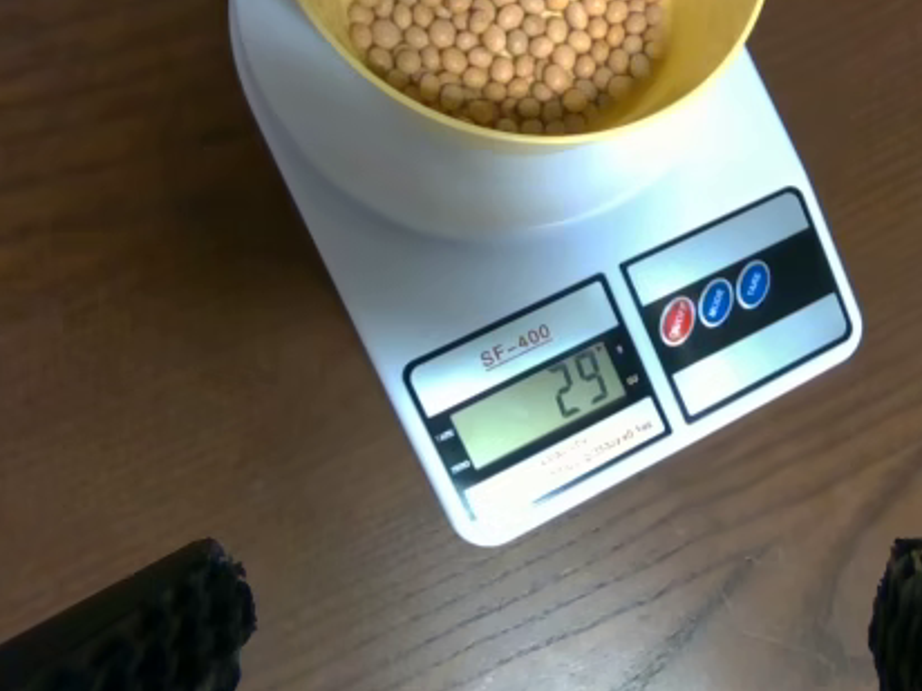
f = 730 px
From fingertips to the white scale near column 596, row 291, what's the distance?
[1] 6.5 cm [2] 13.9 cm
[2] 13.9 cm
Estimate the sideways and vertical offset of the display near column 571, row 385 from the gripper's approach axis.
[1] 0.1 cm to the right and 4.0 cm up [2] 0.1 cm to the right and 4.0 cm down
[2] 0.1 cm to the right and 4.0 cm down
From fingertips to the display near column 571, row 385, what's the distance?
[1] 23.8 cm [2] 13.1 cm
[2] 13.1 cm
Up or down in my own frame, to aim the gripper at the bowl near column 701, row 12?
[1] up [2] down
[1] up
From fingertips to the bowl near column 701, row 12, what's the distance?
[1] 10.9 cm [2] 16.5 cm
[2] 16.5 cm
